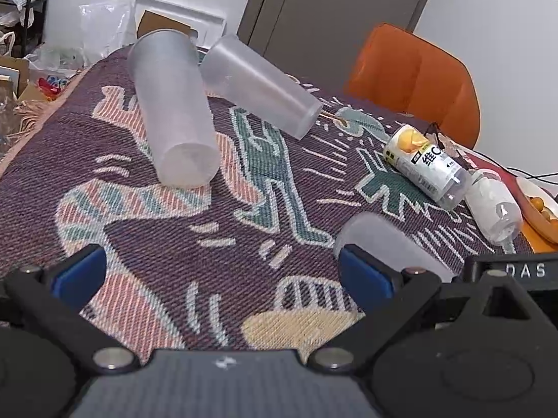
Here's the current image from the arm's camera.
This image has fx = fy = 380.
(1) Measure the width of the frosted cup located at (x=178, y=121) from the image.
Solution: 2.5 inches
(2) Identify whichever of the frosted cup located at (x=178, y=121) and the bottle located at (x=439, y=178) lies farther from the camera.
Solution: The bottle
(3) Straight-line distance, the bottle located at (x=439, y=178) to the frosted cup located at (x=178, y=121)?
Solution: 13.4 inches
